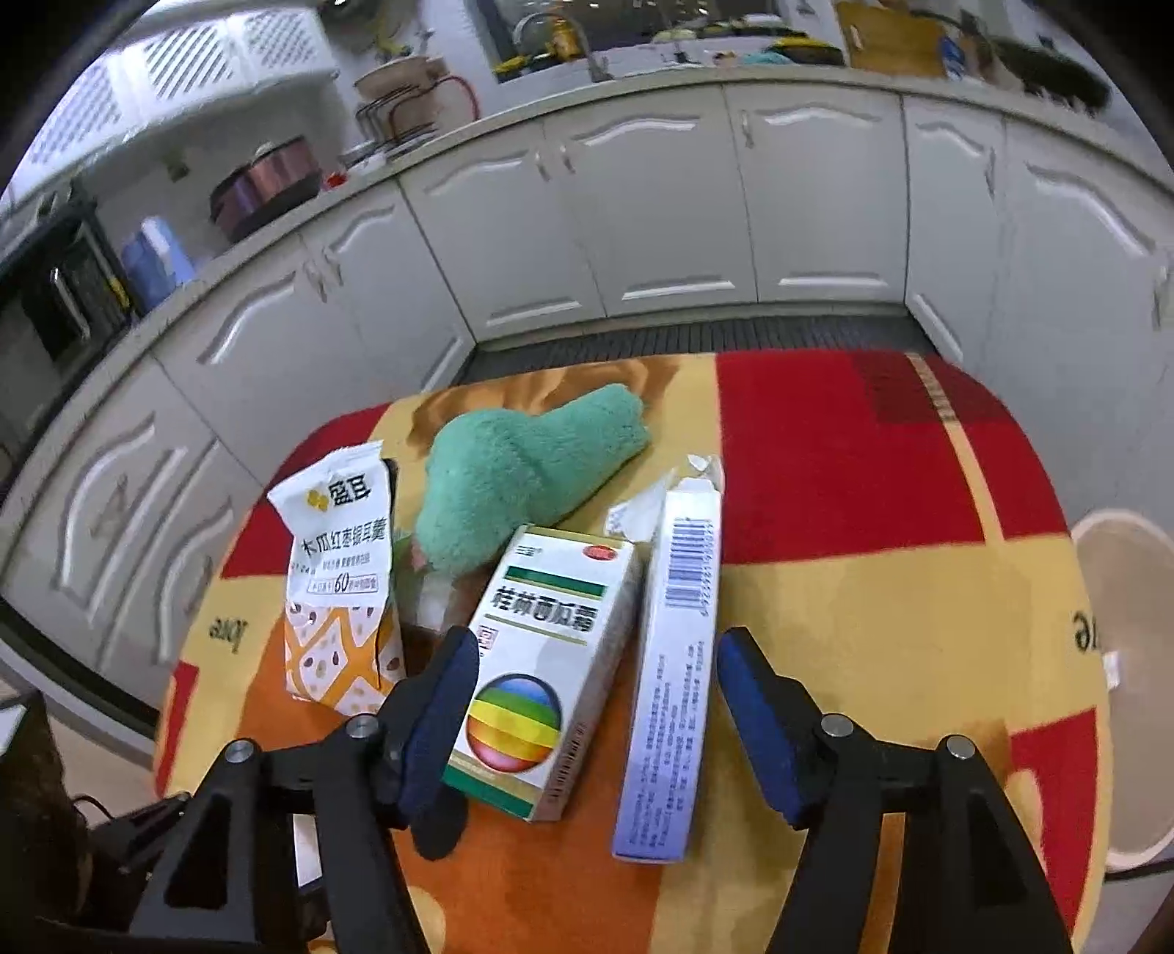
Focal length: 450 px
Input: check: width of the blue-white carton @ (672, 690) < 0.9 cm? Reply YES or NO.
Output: NO
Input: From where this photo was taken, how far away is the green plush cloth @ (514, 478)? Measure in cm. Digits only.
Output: 17
